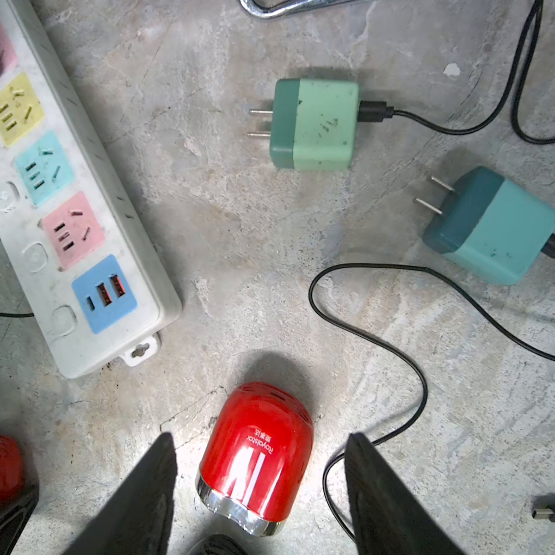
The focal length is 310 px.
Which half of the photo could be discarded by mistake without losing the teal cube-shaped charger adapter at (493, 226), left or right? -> left
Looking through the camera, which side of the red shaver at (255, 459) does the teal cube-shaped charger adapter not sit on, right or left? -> left
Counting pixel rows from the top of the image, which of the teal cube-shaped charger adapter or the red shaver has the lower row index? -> the teal cube-shaped charger adapter
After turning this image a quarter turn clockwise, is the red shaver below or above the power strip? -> below
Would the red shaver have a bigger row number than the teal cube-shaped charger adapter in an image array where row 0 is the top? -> yes
